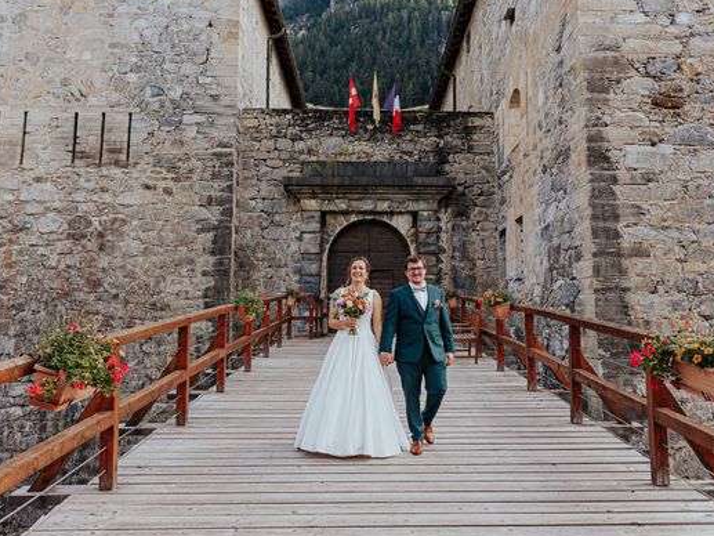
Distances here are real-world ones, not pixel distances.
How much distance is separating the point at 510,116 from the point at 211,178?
16.6ft

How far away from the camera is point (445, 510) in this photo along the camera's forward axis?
294 cm

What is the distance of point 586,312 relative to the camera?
584cm

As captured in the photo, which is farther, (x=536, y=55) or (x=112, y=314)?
(x=112, y=314)

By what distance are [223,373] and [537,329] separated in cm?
431

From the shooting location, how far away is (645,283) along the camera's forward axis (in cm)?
571

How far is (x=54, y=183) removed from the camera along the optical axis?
30.3 ft

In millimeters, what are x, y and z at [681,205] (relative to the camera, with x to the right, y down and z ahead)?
(3446, -668, 5811)

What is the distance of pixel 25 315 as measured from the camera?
8982 mm

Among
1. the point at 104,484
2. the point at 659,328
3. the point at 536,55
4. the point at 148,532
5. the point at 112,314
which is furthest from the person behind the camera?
the point at 112,314

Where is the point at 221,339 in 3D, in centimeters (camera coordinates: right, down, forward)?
(-136, 72, 569)

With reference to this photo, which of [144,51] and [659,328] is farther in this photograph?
[144,51]

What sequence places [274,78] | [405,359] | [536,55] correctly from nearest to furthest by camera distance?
[405,359], [536,55], [274,78]

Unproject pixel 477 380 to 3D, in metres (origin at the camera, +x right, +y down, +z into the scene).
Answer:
(1.38, 1.28, 6.37)

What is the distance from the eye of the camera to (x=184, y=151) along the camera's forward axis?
928cm

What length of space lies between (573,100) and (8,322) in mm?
8855

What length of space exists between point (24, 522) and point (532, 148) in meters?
8.86

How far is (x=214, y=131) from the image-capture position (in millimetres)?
9314

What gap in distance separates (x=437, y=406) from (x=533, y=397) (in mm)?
1956

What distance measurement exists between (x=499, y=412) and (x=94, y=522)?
3363 mm

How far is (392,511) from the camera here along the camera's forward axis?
292cm

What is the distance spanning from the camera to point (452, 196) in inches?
402

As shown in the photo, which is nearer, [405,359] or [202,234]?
[405,359]
